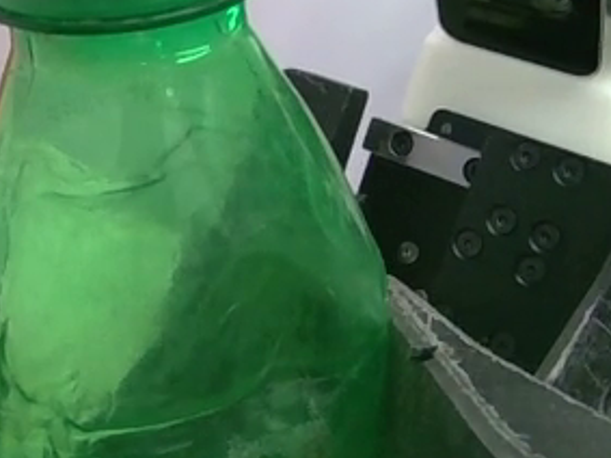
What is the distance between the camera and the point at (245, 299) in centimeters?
10.9 centimetres
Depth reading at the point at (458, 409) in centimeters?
9.4 centimetres
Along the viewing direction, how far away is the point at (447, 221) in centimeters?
23.1 centimetres
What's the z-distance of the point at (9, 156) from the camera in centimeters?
10.6 centimetres
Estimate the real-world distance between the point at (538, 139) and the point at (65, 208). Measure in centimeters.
13.4 centimetres
